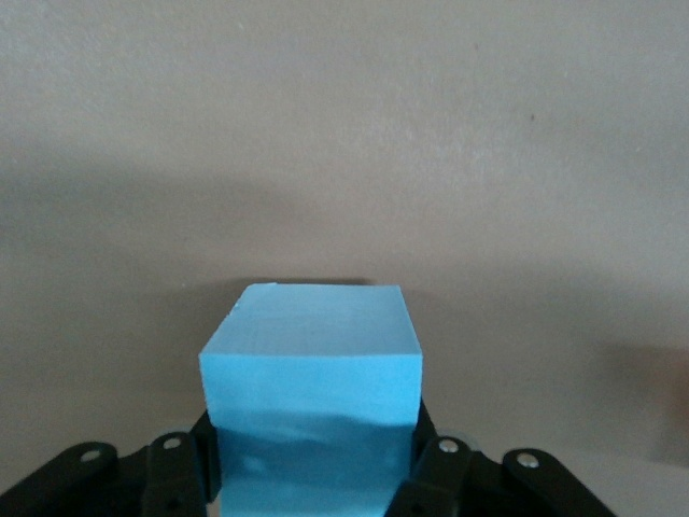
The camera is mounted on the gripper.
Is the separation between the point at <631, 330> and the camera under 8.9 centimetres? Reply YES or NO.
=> NO
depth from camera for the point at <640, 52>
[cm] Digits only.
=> 17.4
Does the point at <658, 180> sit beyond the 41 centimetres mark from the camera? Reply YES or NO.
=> NO
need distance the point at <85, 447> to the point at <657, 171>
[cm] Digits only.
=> 23.9
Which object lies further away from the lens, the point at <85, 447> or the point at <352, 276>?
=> point at <352, 276>
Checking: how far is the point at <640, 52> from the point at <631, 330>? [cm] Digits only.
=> 12.6
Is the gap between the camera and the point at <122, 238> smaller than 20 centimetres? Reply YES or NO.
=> YES
